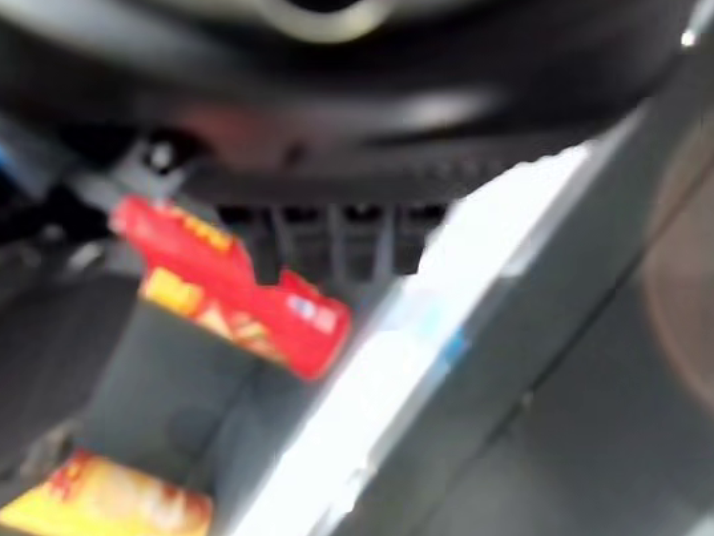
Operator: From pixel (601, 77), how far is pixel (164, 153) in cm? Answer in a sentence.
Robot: Pixel (164, 153) lies at a distance from pixel (601, 77) of about 5.6 centimetres.
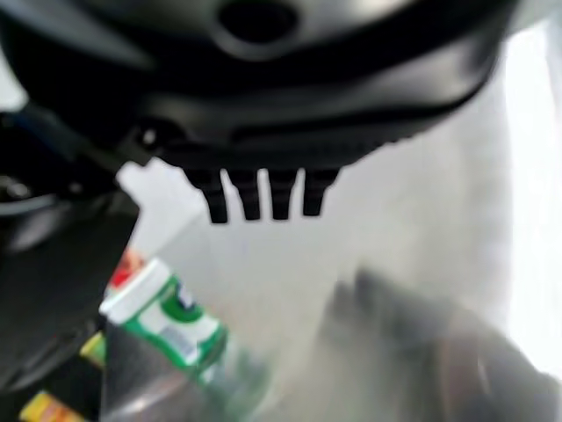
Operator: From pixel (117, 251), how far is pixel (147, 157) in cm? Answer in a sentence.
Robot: Pixel (147, 157) lies at a distance from pixel (117, 251) of about 3.1 centimetres.
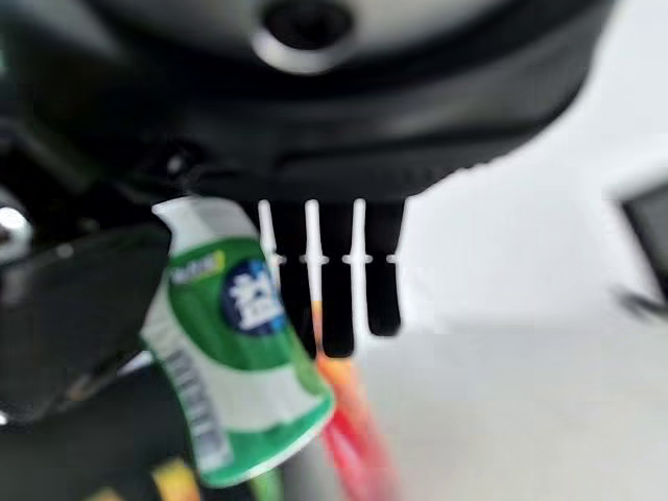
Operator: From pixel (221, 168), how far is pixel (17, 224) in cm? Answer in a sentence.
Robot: Pixel (17, 224) lies at a distance from pixel (221, 168) of about 3.9 centimetres.
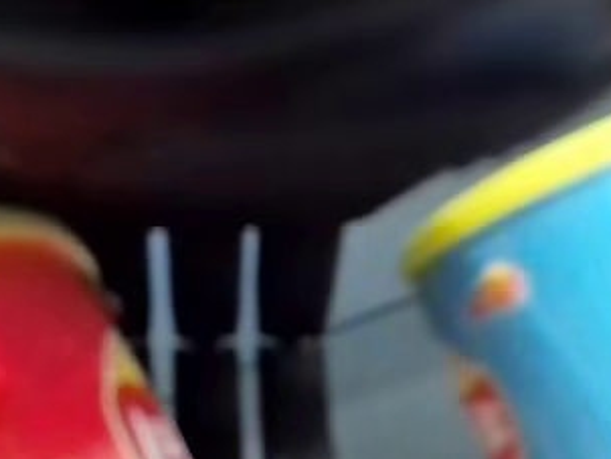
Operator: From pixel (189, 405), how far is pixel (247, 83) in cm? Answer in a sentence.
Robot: Pixel (247, 83) lies at a distance from pixel (189, 405) of about 9.6 centimetres.
